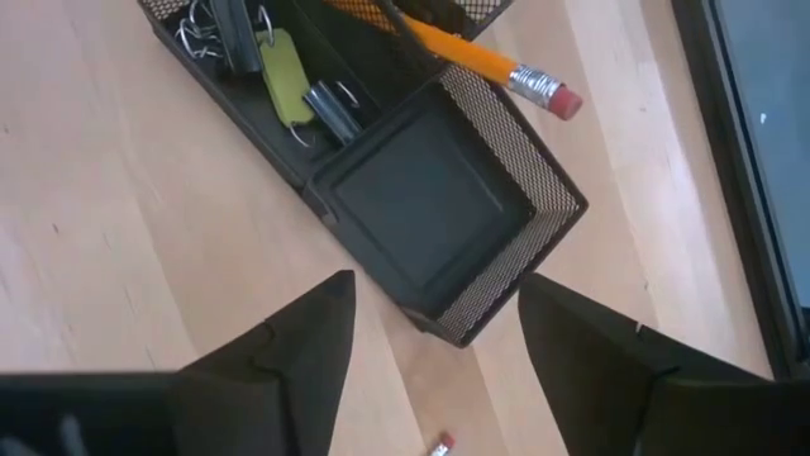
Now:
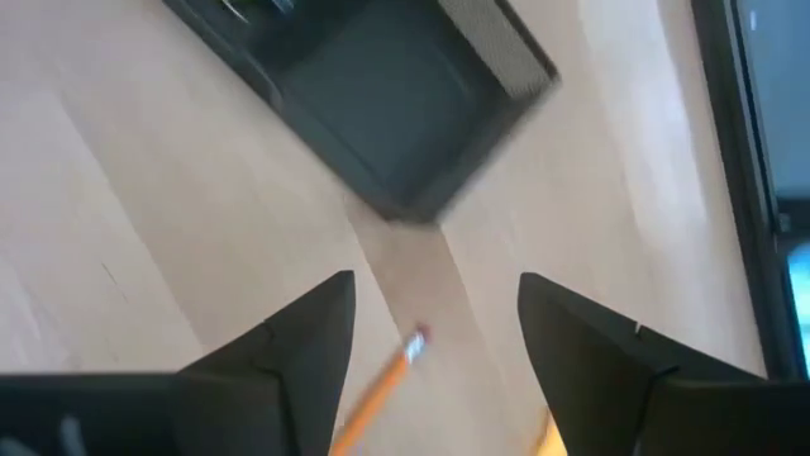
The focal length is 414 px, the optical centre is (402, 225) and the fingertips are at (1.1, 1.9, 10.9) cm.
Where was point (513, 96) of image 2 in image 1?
[544, 220]
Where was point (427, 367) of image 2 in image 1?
out of view
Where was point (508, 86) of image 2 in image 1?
[541, 211]
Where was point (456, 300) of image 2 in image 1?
[483, 416]
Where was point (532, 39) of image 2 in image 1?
[564, 174]
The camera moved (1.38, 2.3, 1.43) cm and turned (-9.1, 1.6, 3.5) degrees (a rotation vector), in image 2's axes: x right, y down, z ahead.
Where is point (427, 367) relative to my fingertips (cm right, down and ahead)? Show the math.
Same point in image 1: out of view, so can't triangulate
Depth ≈ 24.3 cm
Right of the camera = (x − centre x) × depth / focal length = (427 − 402) × 24.3 / 414 = 1.5 cm
Down from the camera = (y − centre y) × depth / focal length = (367 − 225) × 24.3 / 414 = 8.3 cm
Offset = (right, down, depth) − fingertips = (1.5, 8.3, 24.3) − (1.1, 1.9, 10.9) = (0.4, 6.4, 13.4) cm
Between the fingers? no
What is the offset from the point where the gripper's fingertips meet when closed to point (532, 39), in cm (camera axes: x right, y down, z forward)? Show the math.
Same point in image 1: (564, 174)
Lens distortion: small
With the camera's turn undone = (564, 174) rotated by (9.1, -1.6, -3.5) degrees = (551, 96)
Parallax in y = 96 − 39 = 57 px
Pixels from centre = 96 − 225 = -129 px
Depth = (focal length × move down − pixels from centre × move ahead) / parallax = (414 × 2.3 − (-129) × 1.43) / 57 = (952.2 − (-184.47)) / 57 = 1136.67 / 57 = 19.9 cm
Right of the camera = (x − centre x) × depth / focal length = (532 − 402) × 19.9 / 414 = 6.2 cm
Down from the camera = (y − centre y) × depth / focal length = (39 − 225) × 19.9 / 414 = -8.9 cm
Offset = (right, down, depth) − fingertips = (6.2, -8.9, 19.9) − (1.1, 1.9, 10.9) = (5.1, -10.8, 9.0) cm
Between the fingers? no
